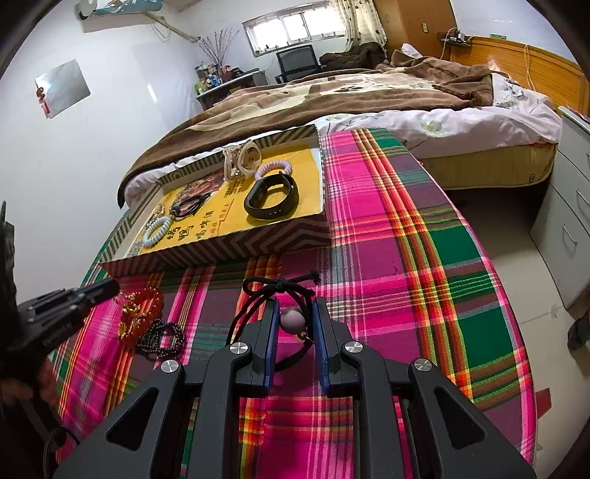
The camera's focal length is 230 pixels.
Tell me the distance between the camera and point (353, 193). [millimetres] Digits only.

224

Is the gap between the camera and point (330, 65) smaller than 1200 mm? (Y/N)

N

Estimate depth: point (271, 259). [millimetres] Digits only.

195

What's the depth to point (183, 267) (millimetres)? Digits only.

225

Say which is nearer to the lens: point (432, 279) or point (343, 429).

point (343, 429)

